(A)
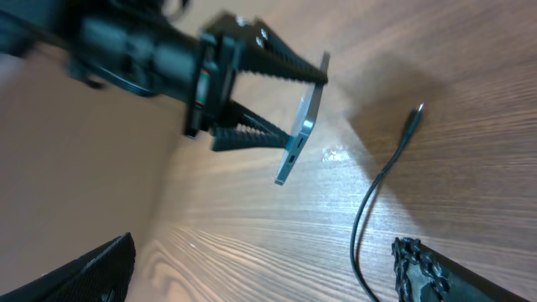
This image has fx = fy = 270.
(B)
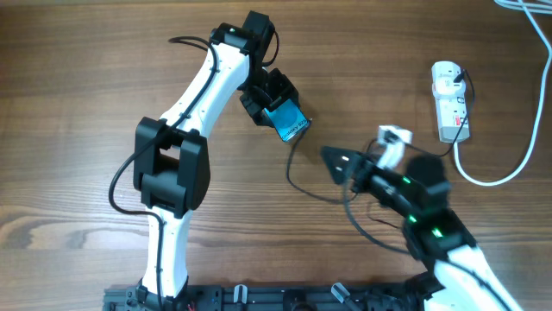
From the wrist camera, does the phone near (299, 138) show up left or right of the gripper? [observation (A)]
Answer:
Hmm, right.
